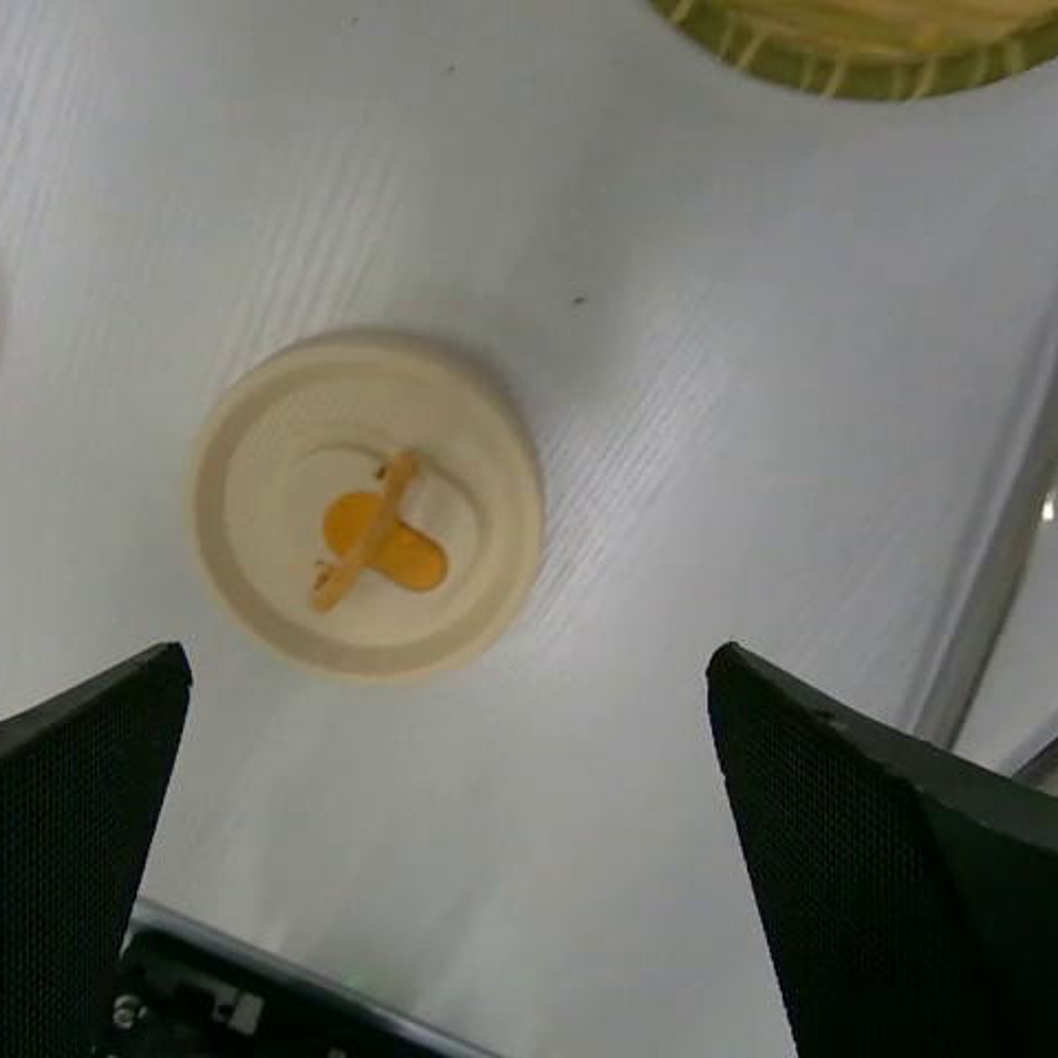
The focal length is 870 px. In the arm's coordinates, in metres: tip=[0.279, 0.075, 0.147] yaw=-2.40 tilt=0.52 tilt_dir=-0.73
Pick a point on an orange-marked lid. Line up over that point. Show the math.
Orange-marked lid: at (366, 503)
Spot straight below the gripper: (472, 461)
Gap right in the picture ~ -0.033 m
Gap up in the picture ~ -0.013 m
Picture right, in the arm's axes = (cos(yaw), sin(yaw)) = (cos(-2.40), sin(-2.40)) = (-0.737, -0.675)
Picture up, in the arm's axes = (-sin(yaw), cos(yaw)) = (0.675, -0.737)
Move = gap right * picture right + gap up * picture up = -0.033 * (-0.737, -0.675) + (-0.013) * (0.675, -0.737) = (0.016, 0.032) m
New position = tip + move = (0.279, 0.075) + (0.016, 0.032) = (0.295, 0.107) m
Length of the move = sqrt(0.016**2 + 0.032**2) = 0.036 m
Lined up before the move (within 0.02 m)? 0.036 >= 0.02, so no
